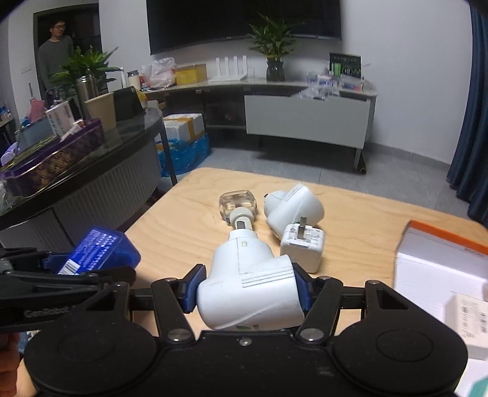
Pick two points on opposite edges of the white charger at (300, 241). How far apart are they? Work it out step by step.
Real size: about 4.1 cm
Edge pixels: (284, 230), (322, 255)
Apparent size = sqrt((322 - 284)^2 + (255 - 230)^2) = 45 px
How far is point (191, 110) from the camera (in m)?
1.194
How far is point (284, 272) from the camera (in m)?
0.098
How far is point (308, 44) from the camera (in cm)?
102.1
